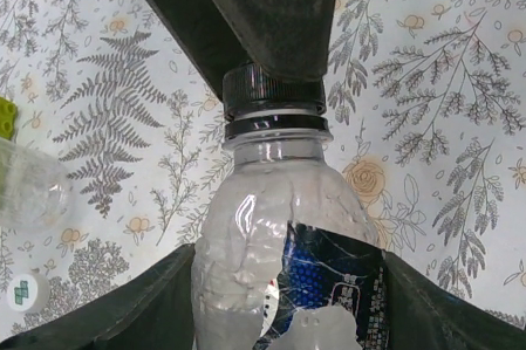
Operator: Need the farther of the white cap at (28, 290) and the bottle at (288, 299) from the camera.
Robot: The white cap.
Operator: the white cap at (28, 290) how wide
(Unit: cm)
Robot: 3.1 cm.
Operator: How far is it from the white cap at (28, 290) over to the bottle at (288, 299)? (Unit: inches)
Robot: 12.1 in.
